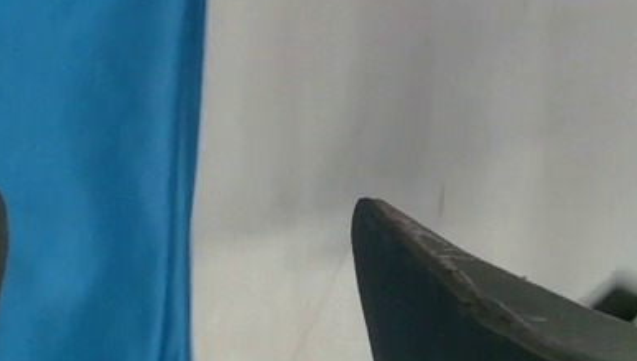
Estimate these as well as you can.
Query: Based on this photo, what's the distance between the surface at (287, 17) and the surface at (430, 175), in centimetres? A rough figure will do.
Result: 15 cm or so.
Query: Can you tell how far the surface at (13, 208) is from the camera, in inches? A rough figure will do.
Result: 12 in.
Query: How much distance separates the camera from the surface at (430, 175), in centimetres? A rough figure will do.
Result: Its depth is about 45 cm.
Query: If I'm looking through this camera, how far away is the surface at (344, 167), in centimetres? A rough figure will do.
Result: It's roughly 41 cm from the lens.
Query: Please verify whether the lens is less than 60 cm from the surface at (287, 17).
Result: yep
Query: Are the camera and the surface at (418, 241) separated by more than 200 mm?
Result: nope
